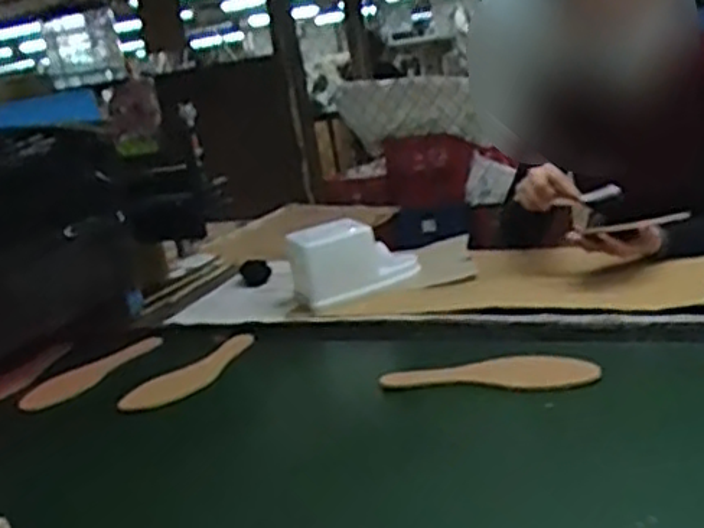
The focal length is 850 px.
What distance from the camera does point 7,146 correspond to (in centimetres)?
107.2

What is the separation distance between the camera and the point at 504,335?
1042 mm

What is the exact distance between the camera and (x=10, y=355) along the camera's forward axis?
4.028 feet

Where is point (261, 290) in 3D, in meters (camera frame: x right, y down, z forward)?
(-0.153, 0.045, 1.436)

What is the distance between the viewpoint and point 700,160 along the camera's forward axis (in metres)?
1.220

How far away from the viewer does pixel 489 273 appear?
126.1 cm

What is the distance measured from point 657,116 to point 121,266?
2.736 feet

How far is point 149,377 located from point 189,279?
0.452m

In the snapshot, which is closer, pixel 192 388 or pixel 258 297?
pixel 192 388

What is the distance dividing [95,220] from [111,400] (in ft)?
0.961

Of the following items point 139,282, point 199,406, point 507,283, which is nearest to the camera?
point 199,406

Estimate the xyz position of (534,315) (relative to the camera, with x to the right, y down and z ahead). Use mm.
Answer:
(235, 66, 1089)

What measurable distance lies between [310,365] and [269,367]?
0.199 feet

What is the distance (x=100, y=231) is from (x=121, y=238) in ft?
0.141

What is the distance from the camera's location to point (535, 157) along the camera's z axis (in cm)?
122.6

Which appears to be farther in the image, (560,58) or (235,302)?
(235,302)

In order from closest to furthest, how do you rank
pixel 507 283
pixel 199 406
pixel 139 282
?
pixel 199 406 < pixel 507 283 < pixel 139 282

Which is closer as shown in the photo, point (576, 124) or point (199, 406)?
point (199, 406)

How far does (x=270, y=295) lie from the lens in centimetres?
143.6

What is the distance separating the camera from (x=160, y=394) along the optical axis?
1081mm

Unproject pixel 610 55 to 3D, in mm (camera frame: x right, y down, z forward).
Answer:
(371, -299, 1215)

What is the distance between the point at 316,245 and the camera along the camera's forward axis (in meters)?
1.215

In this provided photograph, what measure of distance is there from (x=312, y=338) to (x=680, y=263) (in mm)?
518
